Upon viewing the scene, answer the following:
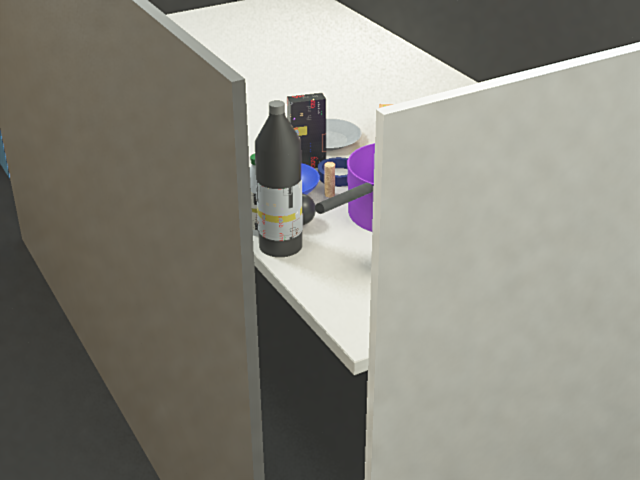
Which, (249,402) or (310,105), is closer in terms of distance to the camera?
(249,402)

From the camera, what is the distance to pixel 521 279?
1652mm

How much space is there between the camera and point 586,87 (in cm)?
150.6

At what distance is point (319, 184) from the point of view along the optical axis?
85.63 inches

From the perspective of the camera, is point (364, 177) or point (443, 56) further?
point (443, 56)

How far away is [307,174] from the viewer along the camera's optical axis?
2.172 metres

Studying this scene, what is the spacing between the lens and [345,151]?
90.83 inches

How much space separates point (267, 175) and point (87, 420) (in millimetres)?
1015

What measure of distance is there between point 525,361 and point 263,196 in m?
0.575

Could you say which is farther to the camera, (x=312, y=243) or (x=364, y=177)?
(x=364, y=177)

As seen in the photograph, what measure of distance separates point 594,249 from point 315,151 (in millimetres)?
733

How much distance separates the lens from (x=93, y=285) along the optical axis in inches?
94.69

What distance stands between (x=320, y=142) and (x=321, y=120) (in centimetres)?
5.4

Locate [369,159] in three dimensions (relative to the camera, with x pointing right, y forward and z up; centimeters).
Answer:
(10.6, 210.2, 17.3)

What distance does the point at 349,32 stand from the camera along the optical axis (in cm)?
295.6

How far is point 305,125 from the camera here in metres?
2.173

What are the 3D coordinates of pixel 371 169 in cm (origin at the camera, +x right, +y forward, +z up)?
(11.1, 211.8, 15.2)
